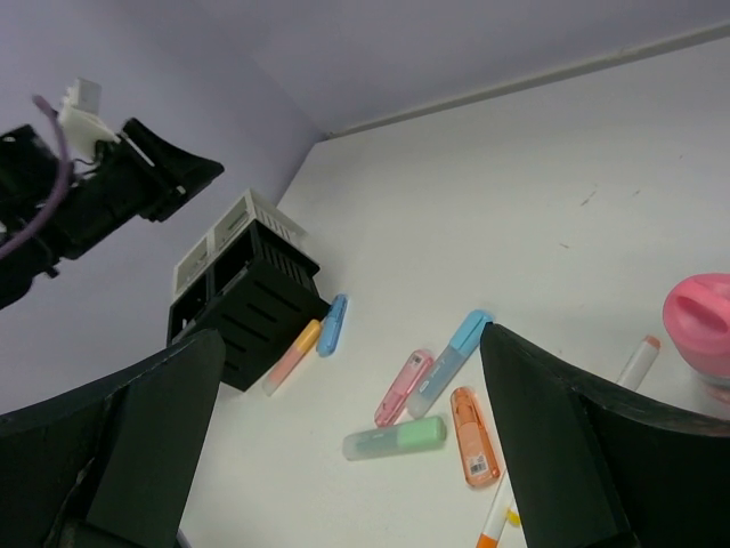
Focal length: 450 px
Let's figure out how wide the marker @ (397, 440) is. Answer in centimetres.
2.6 cm
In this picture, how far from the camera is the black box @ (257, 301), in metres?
0.558 m
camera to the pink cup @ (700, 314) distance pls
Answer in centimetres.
20.2 cm
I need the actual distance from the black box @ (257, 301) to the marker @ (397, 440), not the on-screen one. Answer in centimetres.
25.1 cm
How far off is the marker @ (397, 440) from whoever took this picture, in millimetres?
410 mm
